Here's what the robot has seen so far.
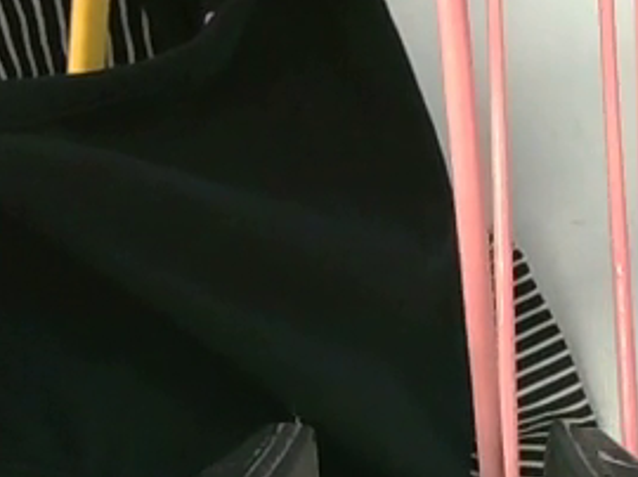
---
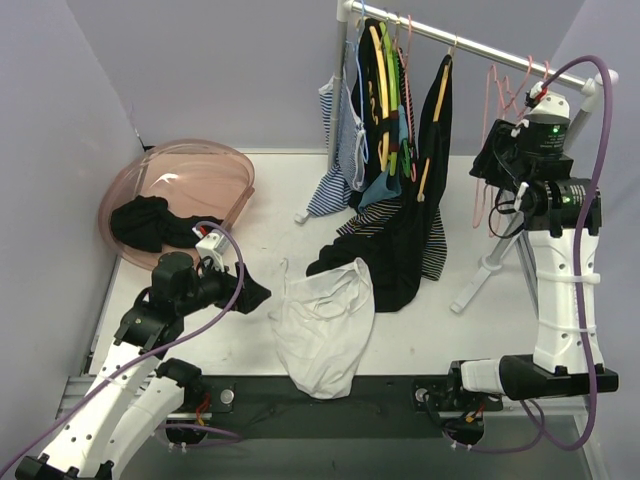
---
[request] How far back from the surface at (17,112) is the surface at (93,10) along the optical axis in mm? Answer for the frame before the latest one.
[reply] 54
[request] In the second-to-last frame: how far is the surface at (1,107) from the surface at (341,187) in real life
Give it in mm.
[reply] 132
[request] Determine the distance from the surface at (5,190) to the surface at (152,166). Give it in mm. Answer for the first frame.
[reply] 45
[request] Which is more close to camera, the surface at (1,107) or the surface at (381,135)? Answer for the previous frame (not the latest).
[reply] surface at (1,107)
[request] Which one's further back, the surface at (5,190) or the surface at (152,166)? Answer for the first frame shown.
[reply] surface at (152,166)
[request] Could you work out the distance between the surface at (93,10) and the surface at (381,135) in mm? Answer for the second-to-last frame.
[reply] 117
